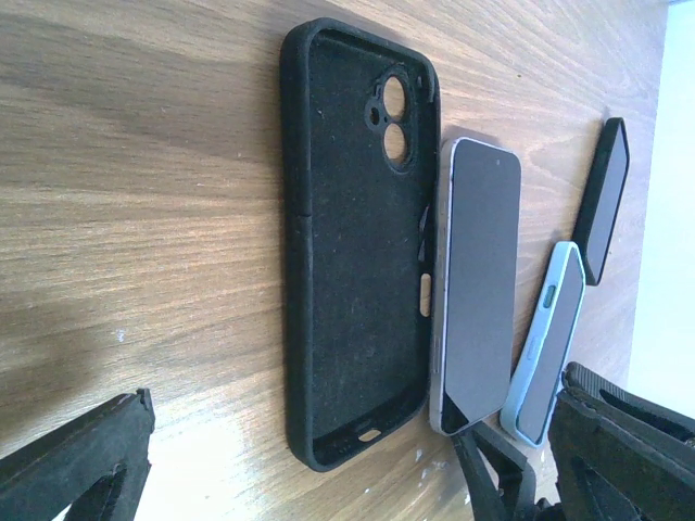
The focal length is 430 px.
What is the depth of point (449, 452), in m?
0.241
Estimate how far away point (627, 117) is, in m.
0.459
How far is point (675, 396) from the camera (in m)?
0.657
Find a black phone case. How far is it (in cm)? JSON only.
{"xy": [358, 227], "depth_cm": 15.7}
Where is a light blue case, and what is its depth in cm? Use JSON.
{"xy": [566, 249], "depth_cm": 31.7}
